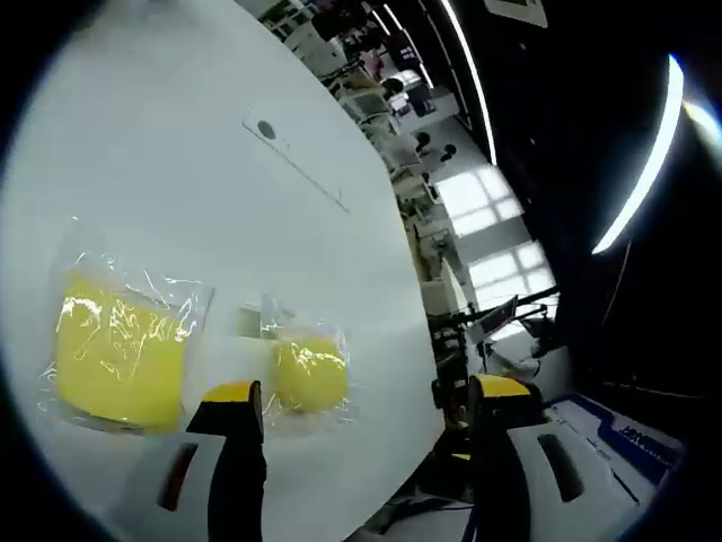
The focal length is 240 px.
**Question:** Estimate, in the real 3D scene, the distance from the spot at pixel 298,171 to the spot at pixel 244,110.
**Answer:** Going straight from the spot at pixel 298,171 to the spot at pixel 244,110 covers 14.6 centimetres.

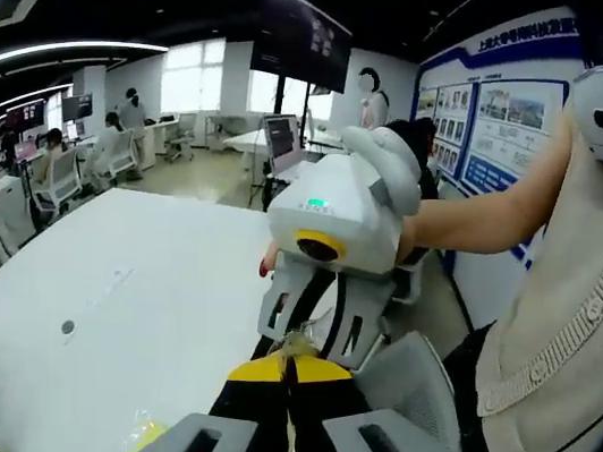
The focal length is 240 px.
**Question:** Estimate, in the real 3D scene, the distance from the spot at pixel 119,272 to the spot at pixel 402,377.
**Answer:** Going straight from the spot at pixel 119,272 to the spot at pixel 402,377 covers 67.3 centimetres.

